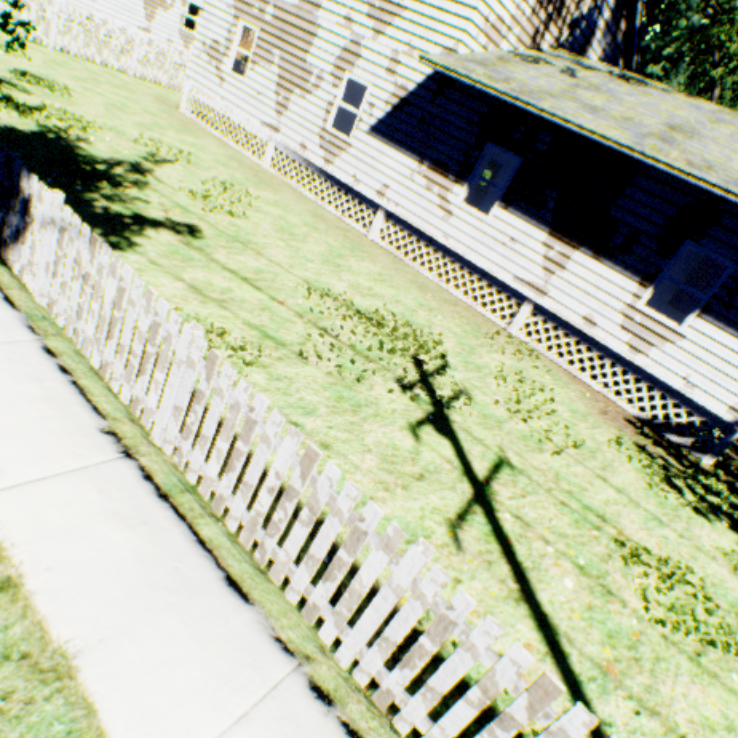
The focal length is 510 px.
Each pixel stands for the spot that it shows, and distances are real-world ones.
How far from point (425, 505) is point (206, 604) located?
2828mm

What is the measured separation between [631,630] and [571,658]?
1.17m

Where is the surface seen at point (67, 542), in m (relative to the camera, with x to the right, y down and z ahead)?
(-2.08, 1.20, 3.40)

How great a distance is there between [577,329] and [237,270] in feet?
26.0

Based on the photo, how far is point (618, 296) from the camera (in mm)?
11585

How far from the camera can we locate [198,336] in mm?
4039

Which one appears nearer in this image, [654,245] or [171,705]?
[171,705]

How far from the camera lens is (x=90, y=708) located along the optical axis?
2.68m

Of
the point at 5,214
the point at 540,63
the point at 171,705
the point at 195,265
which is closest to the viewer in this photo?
the point at 171,705

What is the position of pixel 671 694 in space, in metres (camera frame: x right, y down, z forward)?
(2.88, 3.11, 4.91)

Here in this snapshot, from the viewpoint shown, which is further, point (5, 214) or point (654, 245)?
point (654, 245)

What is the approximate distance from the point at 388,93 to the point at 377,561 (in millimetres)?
13905

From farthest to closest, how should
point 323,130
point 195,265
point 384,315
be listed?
1. point 323,130
2. point 384,315
3. point 195,265

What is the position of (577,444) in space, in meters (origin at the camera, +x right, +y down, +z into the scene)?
(3.60, 1.34, 9.02)

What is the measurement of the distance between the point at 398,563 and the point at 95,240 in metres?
3.99

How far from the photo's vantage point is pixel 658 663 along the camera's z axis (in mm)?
5199

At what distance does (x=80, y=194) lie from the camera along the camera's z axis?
8.78m

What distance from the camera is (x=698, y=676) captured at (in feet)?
17.4

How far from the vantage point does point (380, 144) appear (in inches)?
570

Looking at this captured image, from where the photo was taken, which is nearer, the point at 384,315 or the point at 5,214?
the point at 5,214

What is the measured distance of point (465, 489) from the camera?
631 cm

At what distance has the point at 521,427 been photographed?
28.3ft

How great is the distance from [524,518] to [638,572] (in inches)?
61.8
